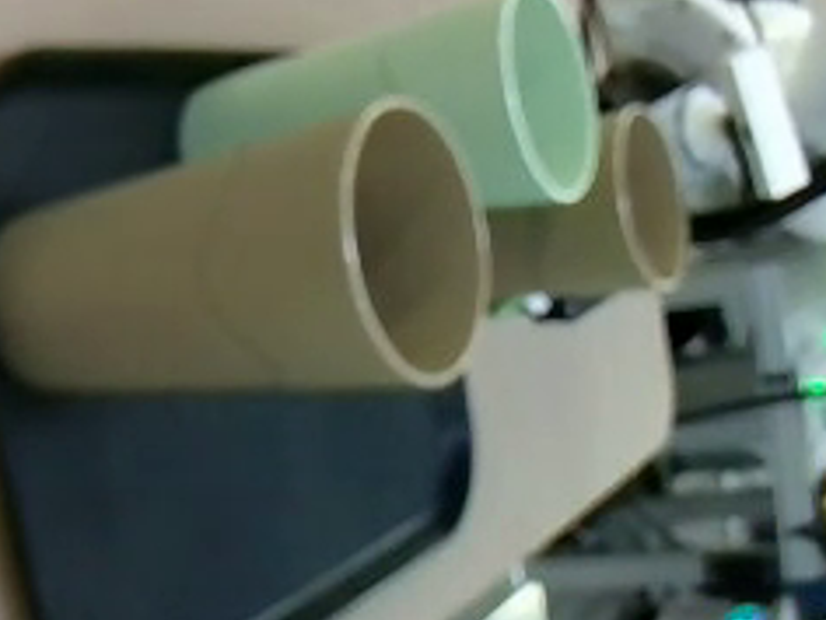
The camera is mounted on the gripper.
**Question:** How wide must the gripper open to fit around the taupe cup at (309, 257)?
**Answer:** 0.072 m

